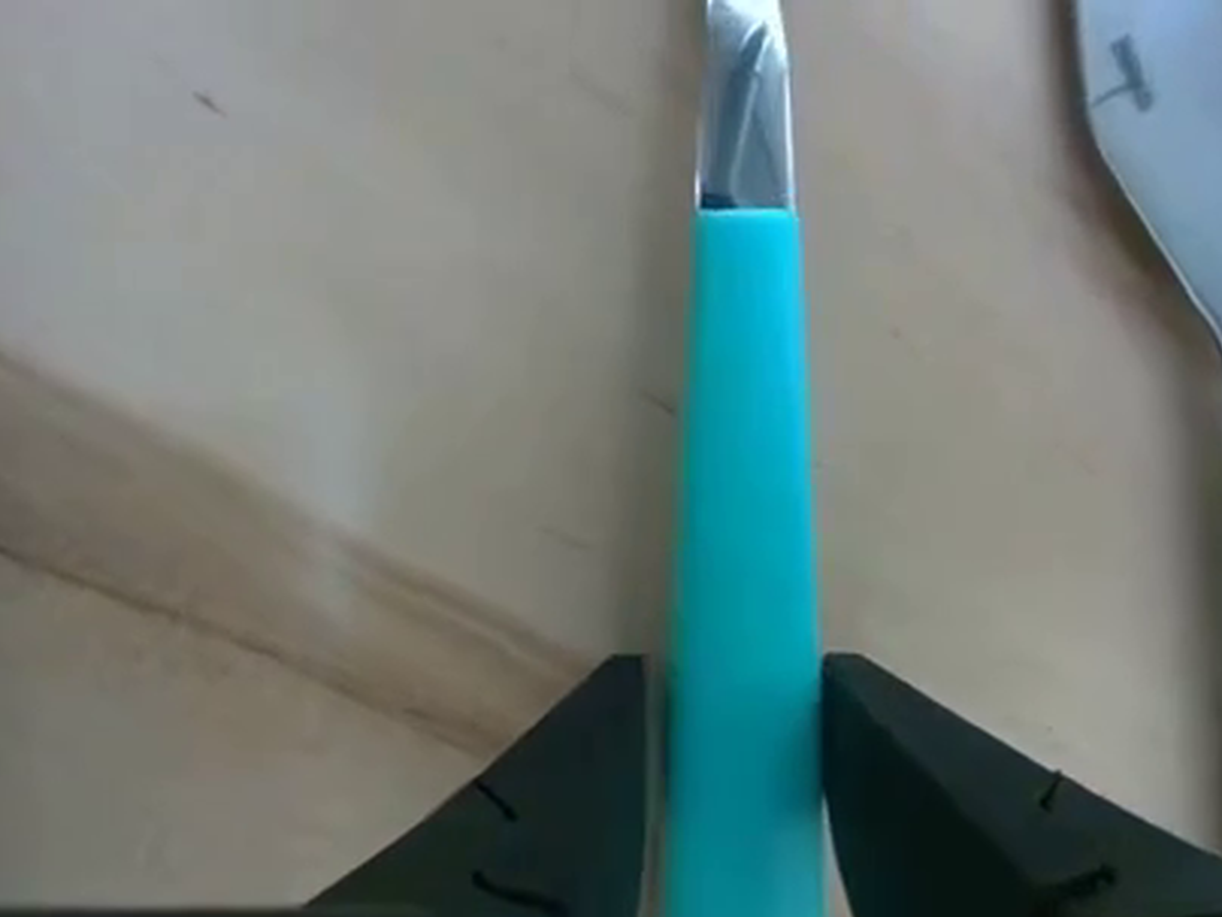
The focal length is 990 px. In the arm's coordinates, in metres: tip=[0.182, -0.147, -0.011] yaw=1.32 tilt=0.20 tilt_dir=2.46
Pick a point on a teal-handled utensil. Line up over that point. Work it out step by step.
Teal-handled utensil: pixel (739, 576)
Going straight down, the gripper lands at: (755, 703)
Offset right in the image ≈ -0.003 m
Offset up in the image ≈ 0.016 m
Image right, in the arm's axes = (cos(yaw), sin(yaw)) = (cos(1.32), sin(1.32)) = (0.248, 0.969)
Image up, in the arm's axes = (-sin(yaw), cos(yaw)) = (-0.969, 0.248)
Move = offset right * image right + offset up * image up = -0.003 * (0.248, 0.969) + 0.016 * (-0.969, 0.248) = (-0.016, 0.001) m
New position = tip + move = (0.182, -0.147) + (-0.016, 0.001) = (0.166, -0.146) m
Length of the move = sqrt((-0.016)^2 + 0.001^2) = 0.016 m
Lined up already (within 0.02 m)? 0.016 < 0.02, so yes
